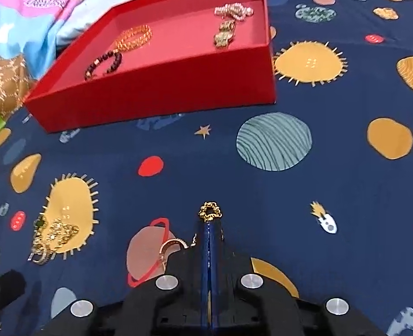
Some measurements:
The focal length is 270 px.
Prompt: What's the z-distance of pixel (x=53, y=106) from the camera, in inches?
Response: Pixel (x=53, y=106) sits about 9 in away.

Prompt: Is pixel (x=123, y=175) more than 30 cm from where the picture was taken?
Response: no

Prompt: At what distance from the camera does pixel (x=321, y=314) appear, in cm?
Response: Close to 7 cm.

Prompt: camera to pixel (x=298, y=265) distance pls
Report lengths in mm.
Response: I'd say 125 mm.

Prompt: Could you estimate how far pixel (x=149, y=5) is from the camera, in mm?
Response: Looks like 356 mm.

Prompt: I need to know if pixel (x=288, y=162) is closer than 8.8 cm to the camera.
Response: no

